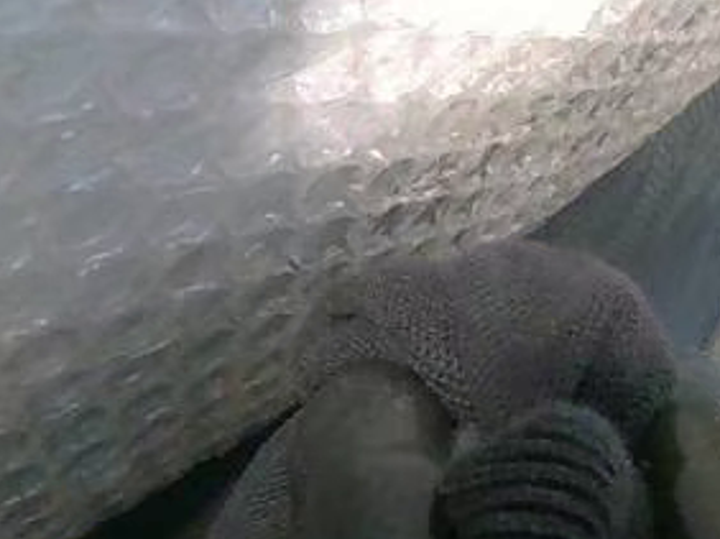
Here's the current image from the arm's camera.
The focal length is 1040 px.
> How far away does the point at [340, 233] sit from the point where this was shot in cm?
about 11.9 centimeters
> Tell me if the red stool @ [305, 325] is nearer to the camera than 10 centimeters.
I can't find the red stool in this picture.
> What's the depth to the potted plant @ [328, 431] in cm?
I can't see the potted plant here.
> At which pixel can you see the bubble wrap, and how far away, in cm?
[126, 88], 7.9 centimeters
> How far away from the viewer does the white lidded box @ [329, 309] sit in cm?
There isn't a white lidded box in this view.
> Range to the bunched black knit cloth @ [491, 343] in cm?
about 8.7 centimeters
